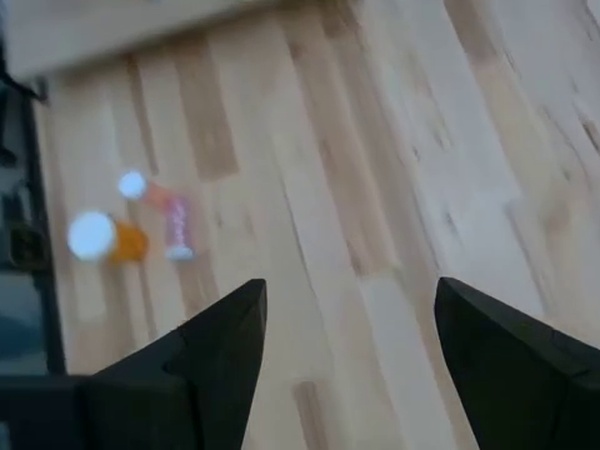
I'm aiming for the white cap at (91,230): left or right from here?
left

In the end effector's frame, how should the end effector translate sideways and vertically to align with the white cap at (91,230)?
8.6 in to the left; 3.1 in down

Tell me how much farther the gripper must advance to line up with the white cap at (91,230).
10.0 in

